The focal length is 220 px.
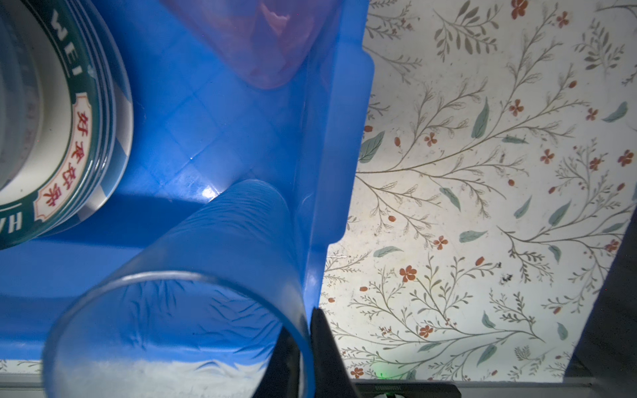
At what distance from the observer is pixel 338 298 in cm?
24.1

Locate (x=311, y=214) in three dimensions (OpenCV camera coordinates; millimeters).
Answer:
(2, 10, 120)

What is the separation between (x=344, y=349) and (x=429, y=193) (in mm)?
189

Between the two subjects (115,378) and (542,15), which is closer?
(115,378)

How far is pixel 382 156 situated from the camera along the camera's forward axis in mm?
212

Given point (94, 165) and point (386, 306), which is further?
point (386, 306)

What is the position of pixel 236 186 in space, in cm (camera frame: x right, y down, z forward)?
(-5.9, -0.5, 18.7)

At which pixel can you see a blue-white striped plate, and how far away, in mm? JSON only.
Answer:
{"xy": [122, 113], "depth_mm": 158}

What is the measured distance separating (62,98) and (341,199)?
18.9cm

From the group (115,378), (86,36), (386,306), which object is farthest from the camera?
(386,306)

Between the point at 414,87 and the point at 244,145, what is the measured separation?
0.522 ft

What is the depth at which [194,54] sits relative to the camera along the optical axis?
17.3 cm

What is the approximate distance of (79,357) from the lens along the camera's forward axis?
0.250ft

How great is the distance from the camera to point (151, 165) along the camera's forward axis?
7.47 inches

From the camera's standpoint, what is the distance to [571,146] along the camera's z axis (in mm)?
227

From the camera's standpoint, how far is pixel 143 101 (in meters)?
0.177

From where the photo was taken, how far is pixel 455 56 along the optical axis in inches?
7.78

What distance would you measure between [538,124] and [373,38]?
184mm
